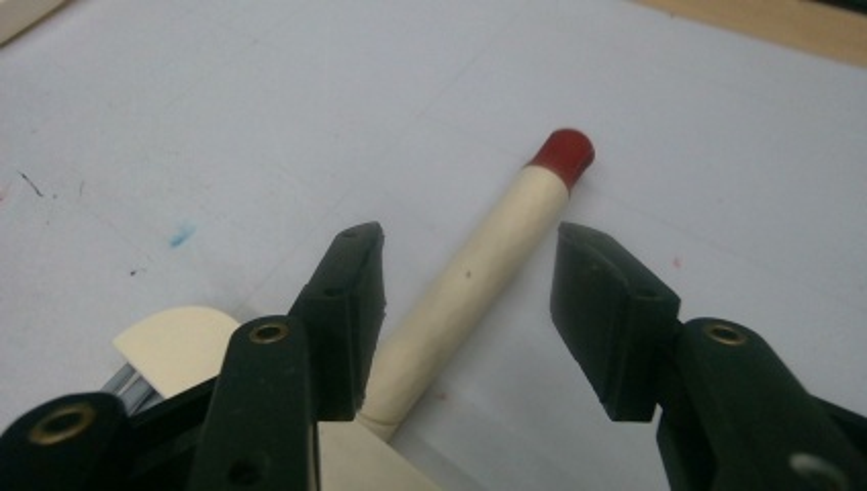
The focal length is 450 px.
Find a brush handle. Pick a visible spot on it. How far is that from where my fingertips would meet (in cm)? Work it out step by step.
Where the fingertips would meet: pixel (467, 271), depth ≈ 11.2 cm
Brush handle: pixel (414, 352), depth ≈ 15.0 cm
Forward = object depth − fingertip depth = 15.0 − 11.2 = 3.8 cm
Right of the fingertips ≈ -1.5 cm
Down from the fingertips ≈ 3.0 cm
Distance = √(forward² + right² + down²) = √(3.8² + (-1.5)² + 3.0²) = 5.1 cm
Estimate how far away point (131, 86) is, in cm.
24.4
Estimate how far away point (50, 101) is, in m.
0.240
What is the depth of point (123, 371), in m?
0.160
